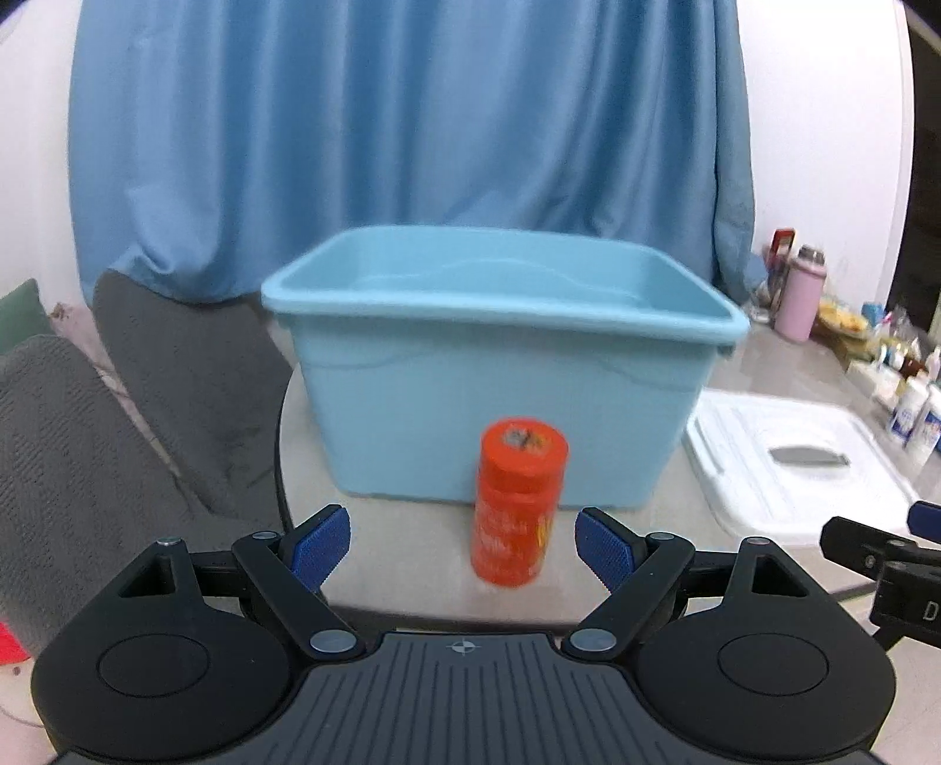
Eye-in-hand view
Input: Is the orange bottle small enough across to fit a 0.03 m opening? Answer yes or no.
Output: No.
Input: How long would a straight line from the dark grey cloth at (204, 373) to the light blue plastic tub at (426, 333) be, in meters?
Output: 0.679
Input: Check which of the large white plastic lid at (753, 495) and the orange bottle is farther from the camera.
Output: large white plastic lid
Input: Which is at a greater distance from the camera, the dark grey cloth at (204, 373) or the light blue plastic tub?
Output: dark grey cloth
